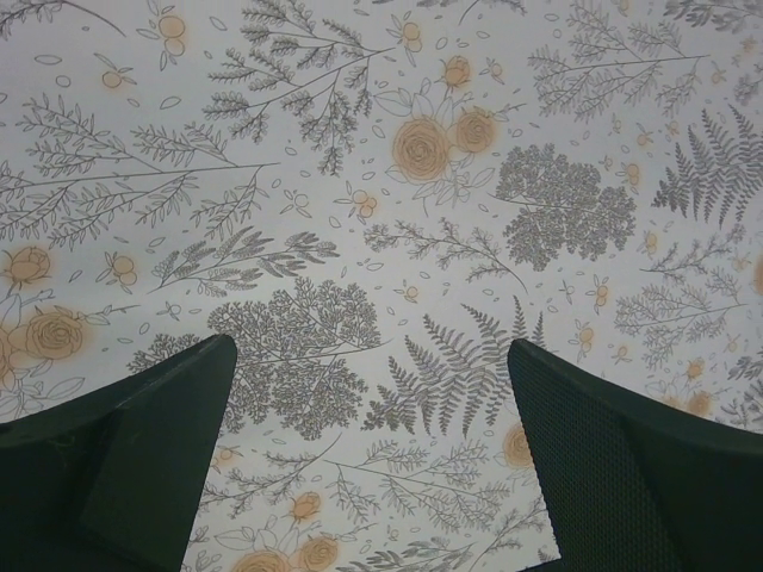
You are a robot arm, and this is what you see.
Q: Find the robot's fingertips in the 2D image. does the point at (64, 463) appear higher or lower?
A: lower
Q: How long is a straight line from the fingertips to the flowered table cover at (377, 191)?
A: 16.7cm
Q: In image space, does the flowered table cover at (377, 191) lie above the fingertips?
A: yes
